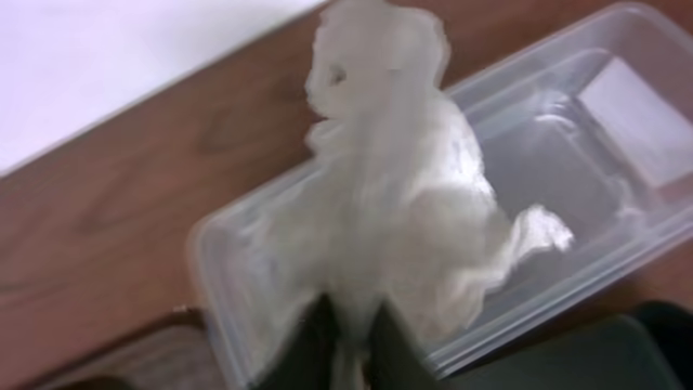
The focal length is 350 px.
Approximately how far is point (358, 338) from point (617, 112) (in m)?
0.308

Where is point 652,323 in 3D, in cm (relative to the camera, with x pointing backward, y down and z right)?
(-23.6, 8.8, 21.0)

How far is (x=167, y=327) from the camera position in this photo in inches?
11.41

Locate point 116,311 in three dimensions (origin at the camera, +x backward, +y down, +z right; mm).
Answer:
(-300, 102, -196)

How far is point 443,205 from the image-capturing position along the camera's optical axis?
0.099 m

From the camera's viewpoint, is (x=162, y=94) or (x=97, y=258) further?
(x=162, y=94)

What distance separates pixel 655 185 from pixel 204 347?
37.4 cm

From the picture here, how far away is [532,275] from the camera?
25.9 cm

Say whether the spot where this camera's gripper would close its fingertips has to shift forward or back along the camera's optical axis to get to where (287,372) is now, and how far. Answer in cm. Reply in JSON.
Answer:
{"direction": "back", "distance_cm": 3.8}

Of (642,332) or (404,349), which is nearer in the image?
(404,349)

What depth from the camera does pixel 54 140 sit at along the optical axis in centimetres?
35.7

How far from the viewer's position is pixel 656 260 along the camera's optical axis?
0.259 meters

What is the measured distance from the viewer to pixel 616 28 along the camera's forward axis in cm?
25.2

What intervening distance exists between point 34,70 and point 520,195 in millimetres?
417

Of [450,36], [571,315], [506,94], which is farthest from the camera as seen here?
[450,36]

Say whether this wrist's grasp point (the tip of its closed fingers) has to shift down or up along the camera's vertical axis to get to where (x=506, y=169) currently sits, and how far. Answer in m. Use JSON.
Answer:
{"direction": "up", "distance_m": 0.055}

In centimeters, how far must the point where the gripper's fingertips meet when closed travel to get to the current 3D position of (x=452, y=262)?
3.5

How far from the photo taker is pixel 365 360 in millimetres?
81

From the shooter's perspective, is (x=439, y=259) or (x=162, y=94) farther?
(x=162, y=94)

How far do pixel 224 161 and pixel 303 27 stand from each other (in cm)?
17.0

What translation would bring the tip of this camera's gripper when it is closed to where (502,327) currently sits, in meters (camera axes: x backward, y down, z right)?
(-0.157, 0.062, 0.115)

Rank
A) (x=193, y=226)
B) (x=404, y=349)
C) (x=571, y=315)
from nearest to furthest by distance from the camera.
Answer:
(x=404, y=349)
(x=571, y=315)
(x=193, y=226)

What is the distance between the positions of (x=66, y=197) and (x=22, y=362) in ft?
0.481

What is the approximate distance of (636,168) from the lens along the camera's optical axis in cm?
27.1

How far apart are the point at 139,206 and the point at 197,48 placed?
0.549 feet

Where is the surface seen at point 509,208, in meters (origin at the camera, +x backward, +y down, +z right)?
(-0.280, 0.012, 0.133)

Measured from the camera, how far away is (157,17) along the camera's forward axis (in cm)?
30.9
